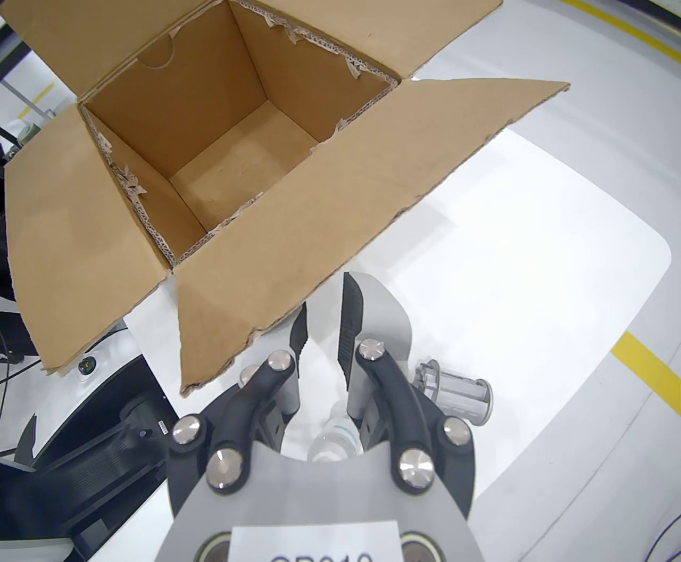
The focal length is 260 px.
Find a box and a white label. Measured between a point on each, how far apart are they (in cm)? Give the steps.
Box: at (232, 147), depth ≈ 42.0 cm
White label: at (348, 541), depth ≈ 4.9 cm
Gap across the image ≈ 32.4 cm
Depth gap = 42.0 − 4.9 = 37.1 cm
Distance = √(gap across the image² + depth gap²) = √(32.4² + 37.1²) = 49.3 cm
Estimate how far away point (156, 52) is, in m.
0.298
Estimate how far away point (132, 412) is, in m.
0.670
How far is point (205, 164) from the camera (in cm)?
42.1
